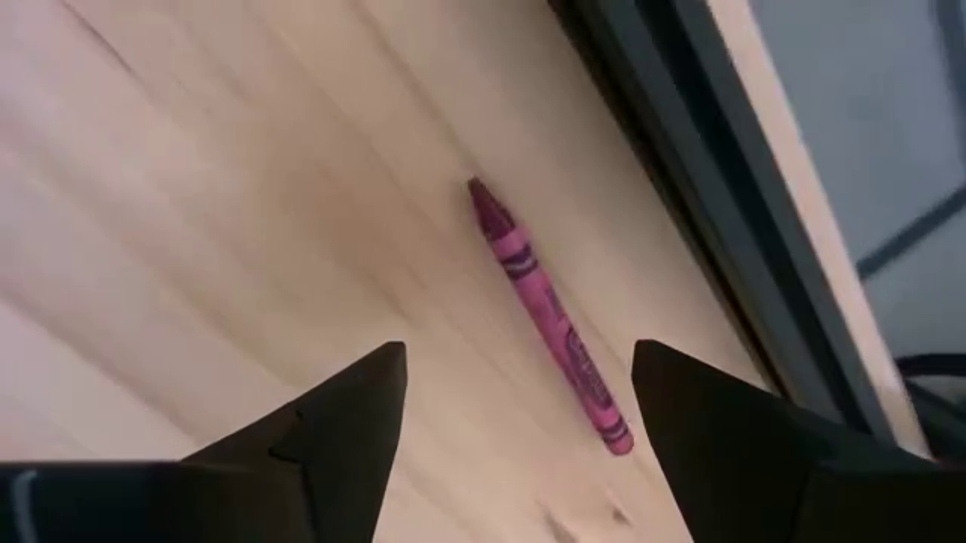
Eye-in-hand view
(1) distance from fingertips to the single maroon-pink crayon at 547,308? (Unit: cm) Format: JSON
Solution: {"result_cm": 1.2}
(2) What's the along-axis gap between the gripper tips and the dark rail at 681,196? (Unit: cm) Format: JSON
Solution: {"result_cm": 2.6}
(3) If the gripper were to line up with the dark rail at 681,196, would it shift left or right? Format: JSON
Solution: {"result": "right"}
